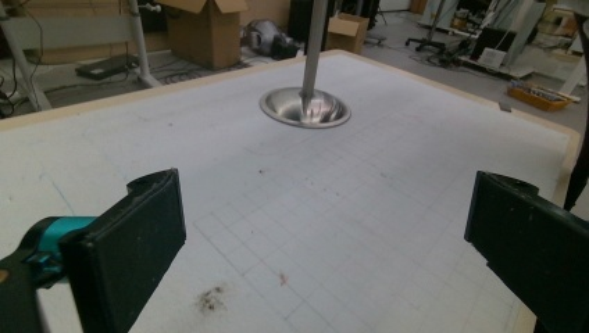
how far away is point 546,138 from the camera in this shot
20.3 in

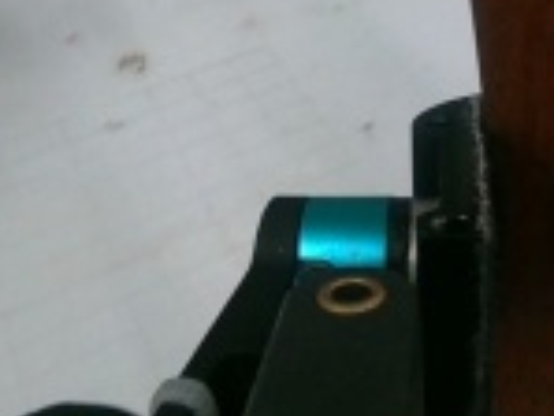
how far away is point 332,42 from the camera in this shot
18.7 in

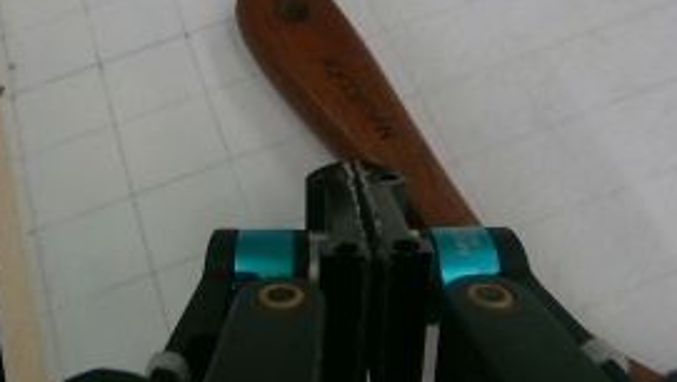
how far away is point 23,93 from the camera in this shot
5.2 in

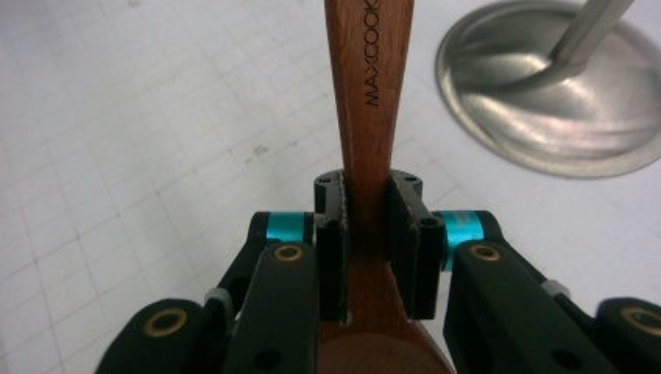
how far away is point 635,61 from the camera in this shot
8.0 in

